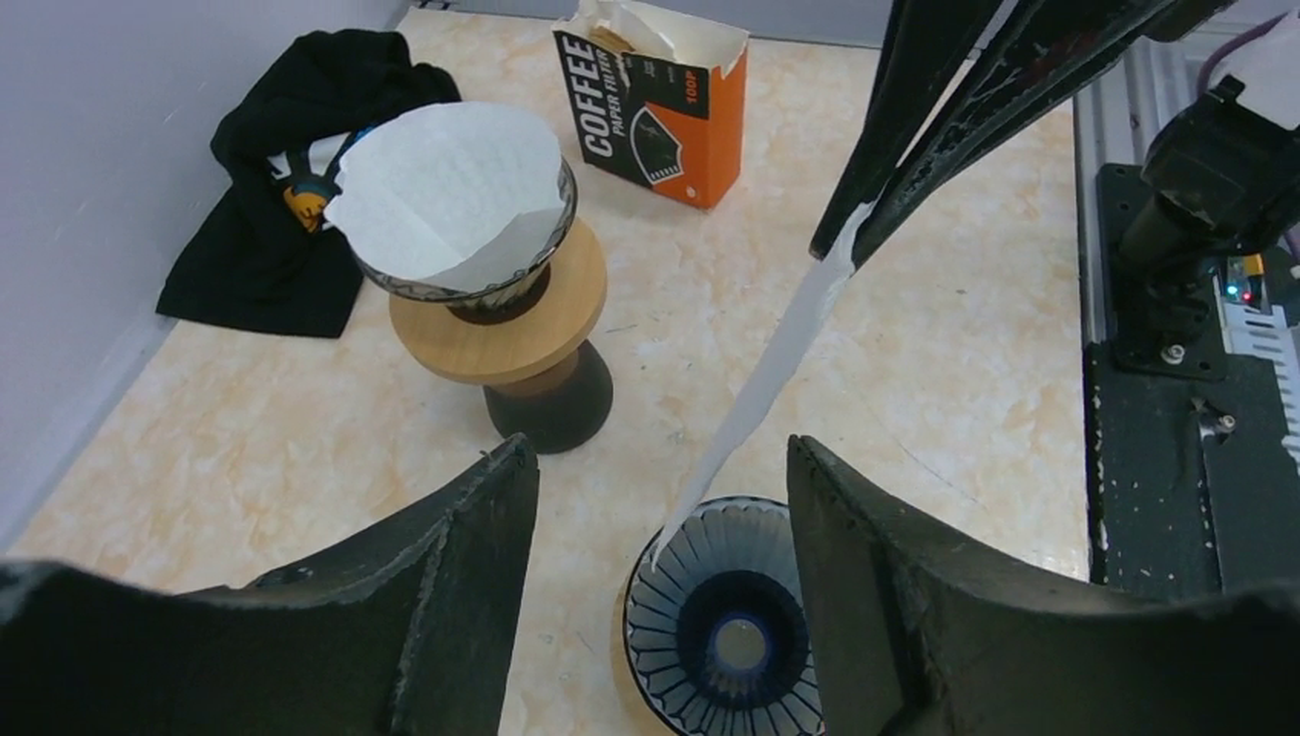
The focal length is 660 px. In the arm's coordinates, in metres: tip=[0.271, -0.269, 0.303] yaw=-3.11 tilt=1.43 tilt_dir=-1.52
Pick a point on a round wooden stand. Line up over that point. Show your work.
Round wooden stand: at (521, 325)
Where the gripper would land: (720, 626)
Offset right in the picture ≈ -0.093 m
Offset up in the picture ≈ 0.139 m
Picture right, in the arm's axes = (cos(yaw), sin(yaw)) = (cos(-3.11), sin(-3.11)) = (-1.000, -0.032)
Picture up, in the arm's axes = (-sin(yaw), cos(yaw)) = (0.032, -1.000)
Move = offset right × picture right + offset up × picture up = -0.093 × (-1.000, -0.032) + 0.139 × (0.032, -1.000) = (0.097, -0.136) m
Target = tip + move = (0.271, -0.269) + (0.097, -0.136) = (0.368, -0.405) m
Length of the move = √(0.097² + (-0.136)²) = 0.167 m
Lined up before the move (within 0.02 m)? 0.167 ≥ 0.02, so no
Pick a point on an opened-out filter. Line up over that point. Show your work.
Opened-out filter: at (445, 184)
Where the gripper would land: (720, 626)
Offset right in the picture ≈ -0.120 m
Offset up in the picture ≈ 0.188 m
Picture right, in the arm's axes = (cos(yaw), sin(yaw)) = (cos(-3.11), sin(-3.11)) = (-1.000, -0.032)
Picture up, in the arm's axes = (-sin(yaw), cos(yaw)) = (0.032, -1.000)
Move = offset right × picture right + offset up × picture up = -0.120 × (-1.000, -0.032) + 0.188 × (0.032, -1.000) = (0.126, -0.184) m
Target = tip + move = (0.271, -0.269) + (0.126, -0.184) = (0.397, -0.453) m
Length of the move = √(0.126² + (-0.184)²) = 0.223 m
Lined up before the move (within 0.02 m)? 0.223 ≥ 0.02, so no
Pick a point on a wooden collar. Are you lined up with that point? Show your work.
Wooden collar: at (574, 307)
Where the gripper would land: (720, 626)
Offset right in the picture ≈ -0.066 m
Offset up in the picture ≈ 0.150 m
Picture right, in the arm's axes = (cos(yaw), sin(yaw)) = (cos(-3.11), sin(-3.11)) = (-1.000, -0.032)
Picture up, in the arm's axes = (-sin(yaw), cos(yaw)) = (0.032, -1.000)
Move = offset right × picture right + offset up × picture up = -0.066 × (-1.000, -0.032) + 0.150 × (0.032, -1.000) = (0.071, -0.148) m
Target = tip + move = (0.271, -0.269) + (0.071, -0.148) = (0.342, -0.417) m
Length of the move = √(0.071² + (-0.148)²) = 0.164 m
Lined up (within 0.02 m)? 0.164 ≥ 0.02, so no
